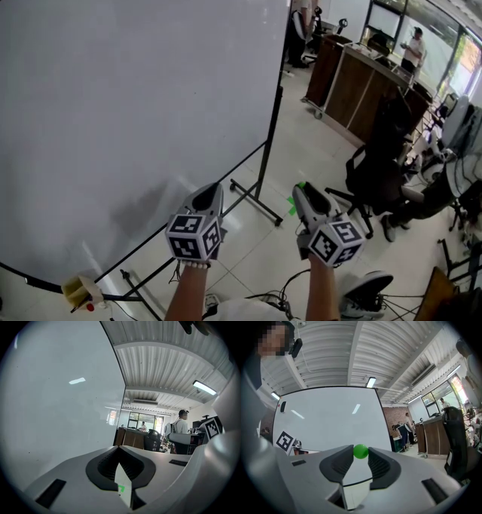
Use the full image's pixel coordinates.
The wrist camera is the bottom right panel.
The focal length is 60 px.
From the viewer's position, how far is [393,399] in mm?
3583

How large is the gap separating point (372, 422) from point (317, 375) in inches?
79.80

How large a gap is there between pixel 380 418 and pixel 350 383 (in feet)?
5.513

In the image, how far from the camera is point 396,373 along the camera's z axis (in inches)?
64.89

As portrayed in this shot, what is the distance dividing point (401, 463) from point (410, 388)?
12.460ft

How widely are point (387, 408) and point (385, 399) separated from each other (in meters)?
0.699

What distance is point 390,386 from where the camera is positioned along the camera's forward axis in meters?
2.146

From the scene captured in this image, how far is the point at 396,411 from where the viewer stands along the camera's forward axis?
3.833m

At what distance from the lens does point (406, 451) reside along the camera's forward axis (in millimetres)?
1903

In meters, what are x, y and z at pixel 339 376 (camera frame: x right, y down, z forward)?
(-0.677, -1.275, 1.497)

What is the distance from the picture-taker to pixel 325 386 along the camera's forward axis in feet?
1.610

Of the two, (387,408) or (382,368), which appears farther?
(387,408)

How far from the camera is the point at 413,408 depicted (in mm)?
3704

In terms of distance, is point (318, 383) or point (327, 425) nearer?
point (327, 425)

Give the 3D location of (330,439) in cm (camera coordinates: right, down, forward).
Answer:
(-22.3, 16.2, 36.4)

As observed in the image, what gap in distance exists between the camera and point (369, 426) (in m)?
0.484
